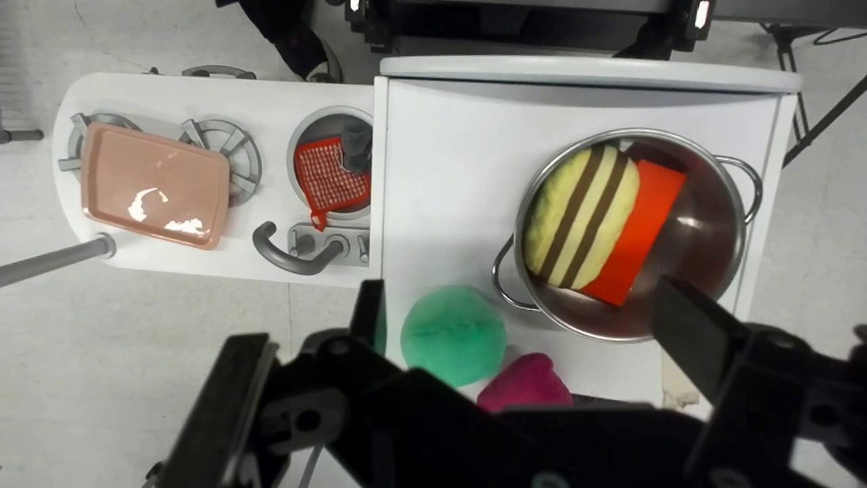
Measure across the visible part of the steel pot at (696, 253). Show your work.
Actual span ≈ 12.2 cm
Opposite edges: (587, 336), (668, 133)
Span in pixels = √((668 − 587)² + (336 − 133)²) = 219 px
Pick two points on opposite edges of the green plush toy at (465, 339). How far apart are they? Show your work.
Actual span ≈ 6.6 cm
Opposite edges: (409, 313), (503, 357)
Span in pixels = √((503 − 409)² + (357 − 313)²) = 104 px
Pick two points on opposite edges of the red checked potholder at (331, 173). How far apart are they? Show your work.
Actual span ≈ 10.6 cm
Opposite edges: (321, 140), (343, 208)
Span in pixels = √((343 − 321)² + (208 − 140)²) = 71 px
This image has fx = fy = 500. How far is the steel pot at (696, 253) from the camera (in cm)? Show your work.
Depth = focal length × actual span ÷ span in pixels = 500 × 12.2 ÷ 219 = 27.9 cm
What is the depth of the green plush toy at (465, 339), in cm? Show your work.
Depth = focal length × actual span ÷ span in pixels = 500 × 6.6 ÷ 104 = 31.7 cm
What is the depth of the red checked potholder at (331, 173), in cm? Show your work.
Depth = focal length × actual span ÷ span in pixels = 500 × 10.6 ÷ 71 = 74.6 cm
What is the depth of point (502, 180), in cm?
33.7
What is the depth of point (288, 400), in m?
0.108
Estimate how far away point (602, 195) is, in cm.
27.9
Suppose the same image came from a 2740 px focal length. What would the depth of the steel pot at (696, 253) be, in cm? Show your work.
Depth = focal length × actual span ÷ span in pixels = 2740 × 12.2 ÷ 219 = 152.6 cm
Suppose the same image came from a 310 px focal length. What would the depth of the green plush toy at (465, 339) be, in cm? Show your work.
Depth = focal length × actual span ÷ span in pixels = 310 × 6.6 ÷ 104 = 19.7 cm
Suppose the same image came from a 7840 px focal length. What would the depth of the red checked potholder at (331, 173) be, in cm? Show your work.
Depth = focal length × actual span ÷ span in pixels = 7840 × 10.6 ÷ 71 = 1170.5 cm
